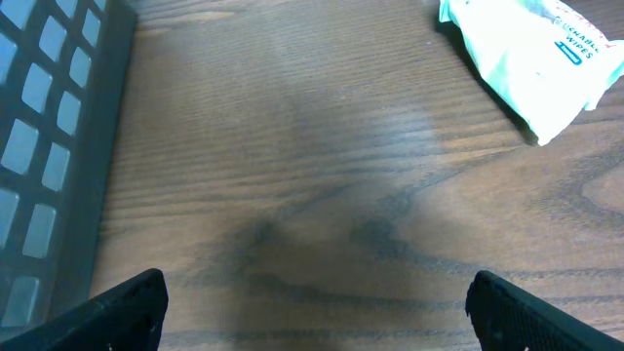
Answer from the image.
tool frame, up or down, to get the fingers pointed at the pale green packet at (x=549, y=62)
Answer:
up
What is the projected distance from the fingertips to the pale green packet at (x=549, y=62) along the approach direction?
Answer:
123 mm
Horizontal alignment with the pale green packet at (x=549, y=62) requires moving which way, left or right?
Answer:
right
